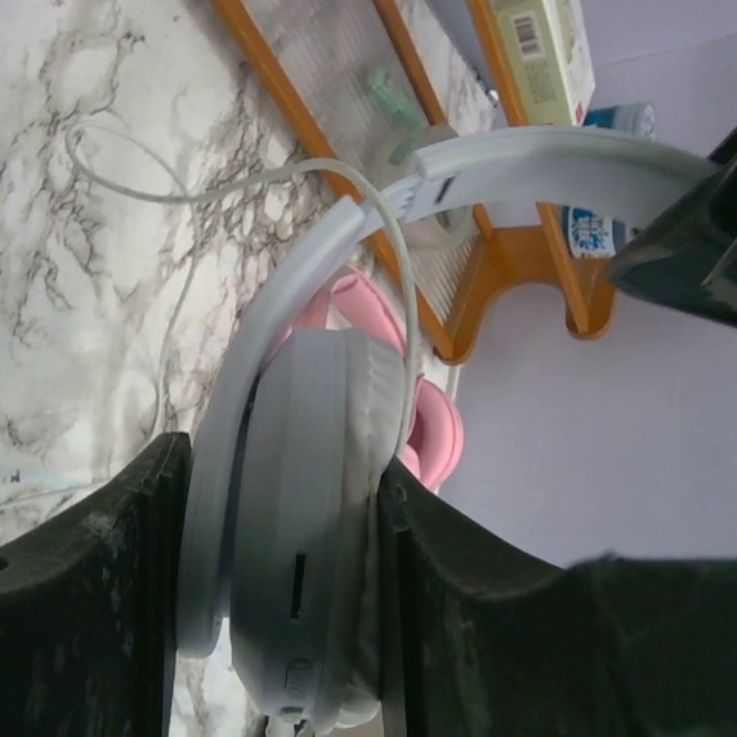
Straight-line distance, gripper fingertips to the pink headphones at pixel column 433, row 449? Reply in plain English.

The pink headphones at pixel column 433, row 449 sits 36.6 cm from the gripper's fingertips.

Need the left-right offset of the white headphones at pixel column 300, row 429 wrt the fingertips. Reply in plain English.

For the fingers to line up with the white headphones at pixel column 300, row 429, the hand should shift 0.4 cm to the right.

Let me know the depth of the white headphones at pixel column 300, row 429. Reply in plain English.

The camera is separated from the white headphones at pixel column 300, row 429 by 11.1 cm.

